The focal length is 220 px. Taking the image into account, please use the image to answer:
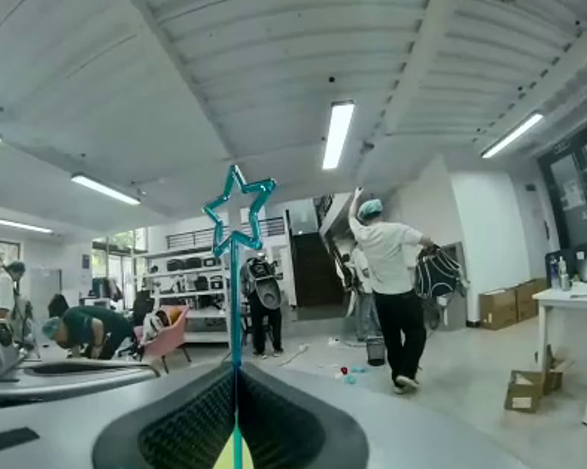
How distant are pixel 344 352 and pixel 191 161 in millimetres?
3596

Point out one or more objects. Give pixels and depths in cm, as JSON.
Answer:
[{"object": "teal star", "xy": [240, 215], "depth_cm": 447.9}]

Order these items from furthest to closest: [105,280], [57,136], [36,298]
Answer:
[105,280] > [36,298] > [57,136]

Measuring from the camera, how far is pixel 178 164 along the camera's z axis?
2964 millimetres

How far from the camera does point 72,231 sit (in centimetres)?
381.5

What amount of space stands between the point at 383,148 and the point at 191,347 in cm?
471.7

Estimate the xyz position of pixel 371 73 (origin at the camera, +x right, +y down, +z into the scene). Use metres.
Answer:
(0.868, -1.635, 2.098)

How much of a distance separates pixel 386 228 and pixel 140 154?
3.013 m

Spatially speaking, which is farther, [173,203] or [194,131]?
[173,203]

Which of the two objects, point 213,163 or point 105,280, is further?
point 105,280

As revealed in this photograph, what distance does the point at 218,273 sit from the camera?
155.88 inches

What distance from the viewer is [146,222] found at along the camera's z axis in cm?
446.2

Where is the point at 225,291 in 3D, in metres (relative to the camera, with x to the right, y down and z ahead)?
(-1.161, 0.996, 3.703)

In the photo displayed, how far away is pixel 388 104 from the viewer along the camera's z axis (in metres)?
2.599

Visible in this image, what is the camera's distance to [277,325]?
3.221 m

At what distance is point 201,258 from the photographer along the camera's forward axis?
3959 millimetres

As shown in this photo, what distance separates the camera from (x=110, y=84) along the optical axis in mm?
1388

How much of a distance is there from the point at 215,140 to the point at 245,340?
331.1 centimetres
